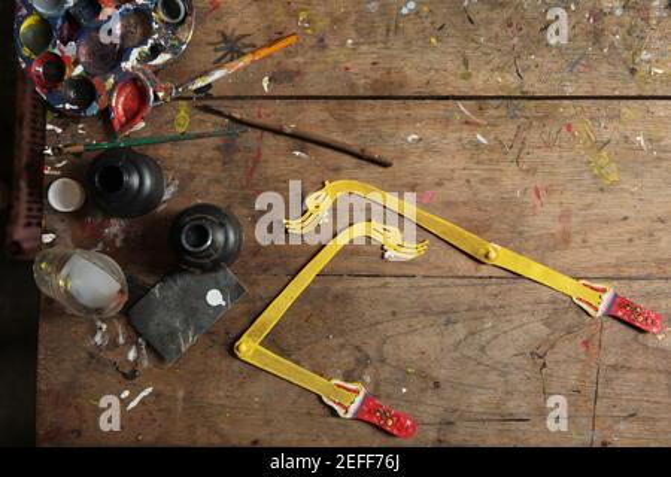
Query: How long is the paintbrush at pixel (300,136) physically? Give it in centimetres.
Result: approx. 16.4 cm
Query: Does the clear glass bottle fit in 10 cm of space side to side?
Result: yes
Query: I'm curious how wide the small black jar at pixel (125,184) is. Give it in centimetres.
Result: approx. 6.1 cm
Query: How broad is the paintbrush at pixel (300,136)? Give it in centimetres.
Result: approx. 0.6 cm
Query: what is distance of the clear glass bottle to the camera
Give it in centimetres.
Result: approx. 81.4 cm
